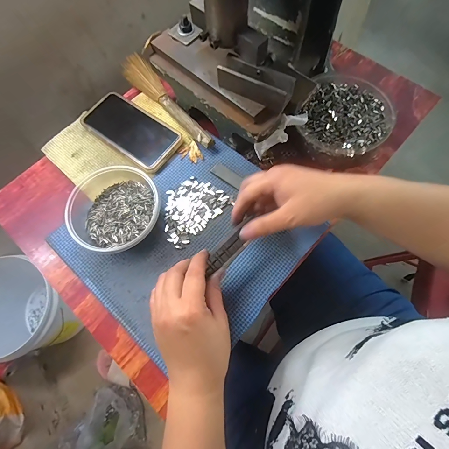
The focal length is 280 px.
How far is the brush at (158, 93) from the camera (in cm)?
43.6
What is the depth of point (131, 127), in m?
0.42
